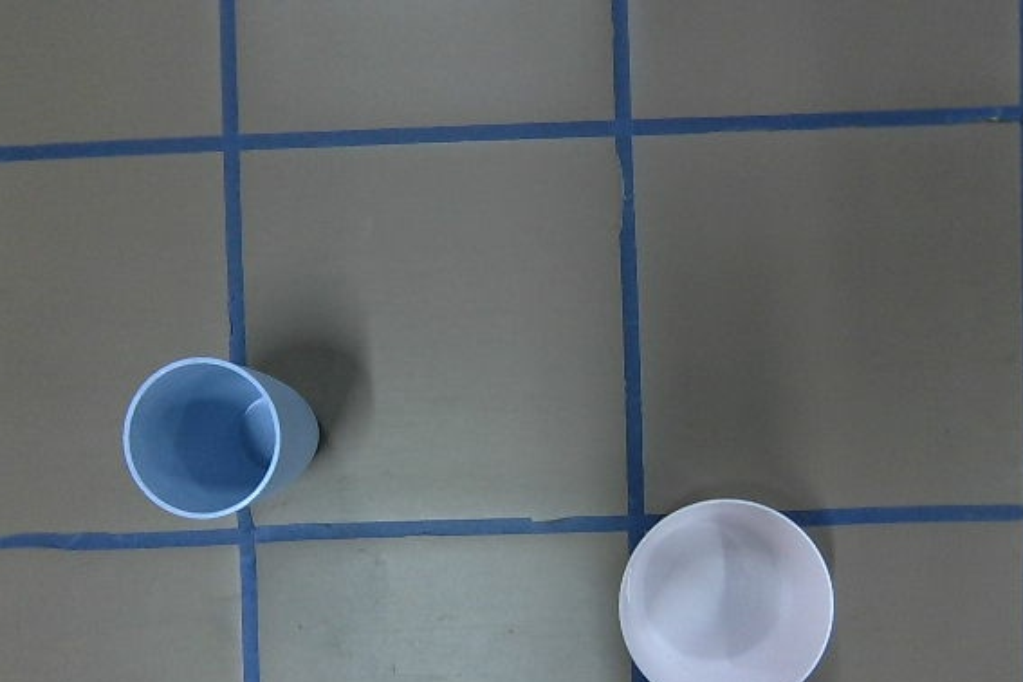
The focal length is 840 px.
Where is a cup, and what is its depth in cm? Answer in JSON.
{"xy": [217, 433], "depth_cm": 49.6}
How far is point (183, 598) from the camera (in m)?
0.519
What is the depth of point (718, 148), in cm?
50.4
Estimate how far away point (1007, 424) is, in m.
0.505
